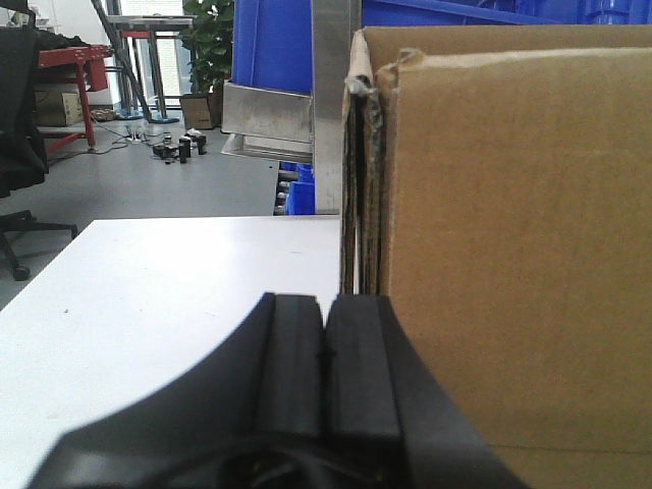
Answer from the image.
From the viewpoint of this shot, is the table at pixel (152, 307) under 30 centimetres away? True or false? false
Between the spot at pixel (415, 172) and the spot at pixel (60, 262), which is further from where the shot was taken? Reply in plain English. The spot at pixel (60, 262), by depth.
depth from camera for the spot at pixel (598, 246)
In centimetres, please. Reply in plain English. 15.8 centimetres or so.
What depth does the camera see the spot at pixel (511, 161) at, in centimetres? Reply in plain English. Its depth is about 14.8 centimetres.
